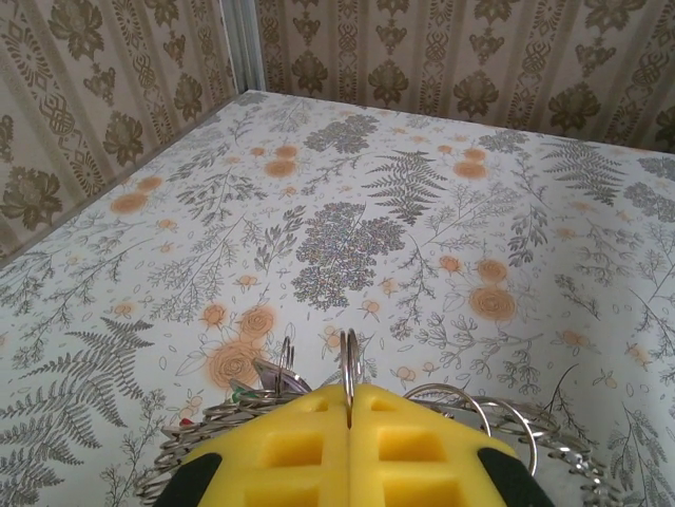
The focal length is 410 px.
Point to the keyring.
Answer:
(349, 372)

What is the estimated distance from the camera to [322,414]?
0.248 feet

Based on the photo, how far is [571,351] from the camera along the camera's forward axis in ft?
1.053

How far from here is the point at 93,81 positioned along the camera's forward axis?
482 millimetres

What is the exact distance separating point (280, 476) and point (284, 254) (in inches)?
13.90

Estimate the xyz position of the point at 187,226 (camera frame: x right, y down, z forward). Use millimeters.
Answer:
(-165, -30, 441)

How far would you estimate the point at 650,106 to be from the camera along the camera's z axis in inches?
22.09

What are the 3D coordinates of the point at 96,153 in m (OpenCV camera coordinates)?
(-0.305, -0.125, 0.508)

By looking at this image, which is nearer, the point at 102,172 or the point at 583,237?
the point at 583,237

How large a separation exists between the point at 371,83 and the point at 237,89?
24.8cm

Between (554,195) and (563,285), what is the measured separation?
0.479ft

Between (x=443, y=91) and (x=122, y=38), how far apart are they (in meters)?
0.459

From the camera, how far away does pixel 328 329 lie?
34.0 centimetres

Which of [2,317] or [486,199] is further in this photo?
[486,199]

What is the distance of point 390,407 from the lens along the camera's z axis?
79mm

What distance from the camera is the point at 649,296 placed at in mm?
361

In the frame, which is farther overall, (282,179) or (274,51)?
(274,51)

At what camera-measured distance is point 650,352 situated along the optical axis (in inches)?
12.56
